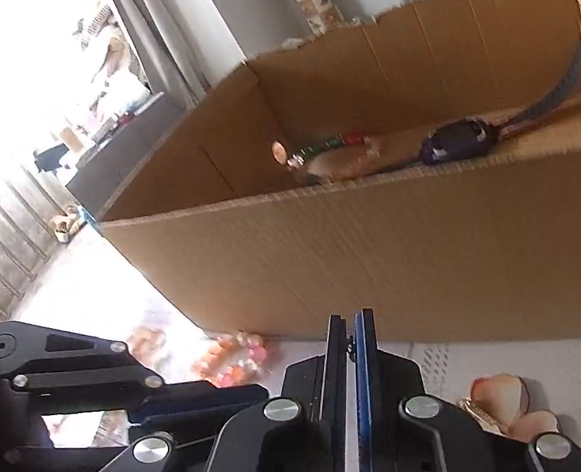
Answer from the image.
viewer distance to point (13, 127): 6.7 feet
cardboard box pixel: (421, 252)
